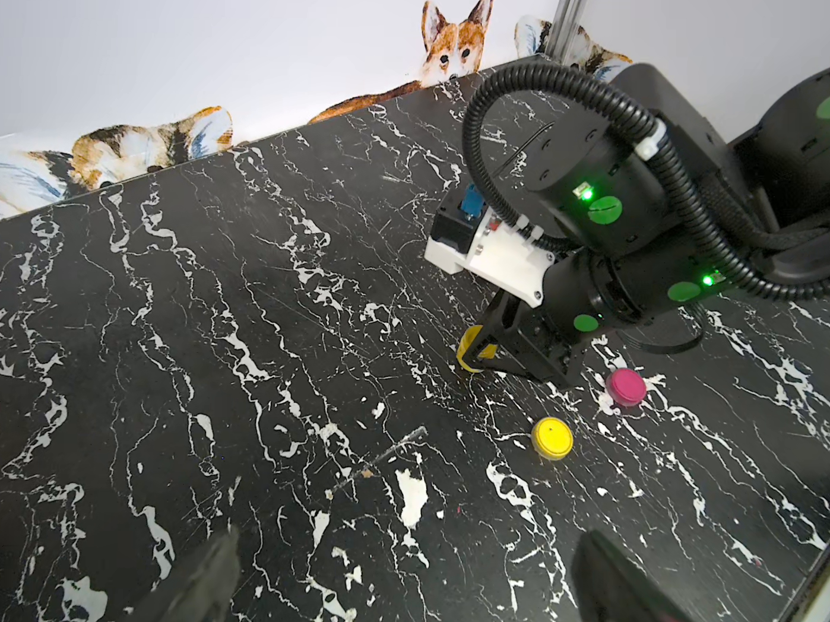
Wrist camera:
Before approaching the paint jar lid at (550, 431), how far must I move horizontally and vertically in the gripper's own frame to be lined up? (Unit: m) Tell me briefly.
Move 0.124 m right and 0.147 m down.
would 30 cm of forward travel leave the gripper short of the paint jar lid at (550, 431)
no
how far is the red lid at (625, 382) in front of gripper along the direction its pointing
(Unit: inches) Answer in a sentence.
Counting only the direction the gripper points, the red lid at (625, 382) is ahead of the jaw tips by 10.2 in.
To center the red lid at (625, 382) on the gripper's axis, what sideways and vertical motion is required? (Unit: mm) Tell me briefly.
Move the gripper 208 mm right and 129 mm down.
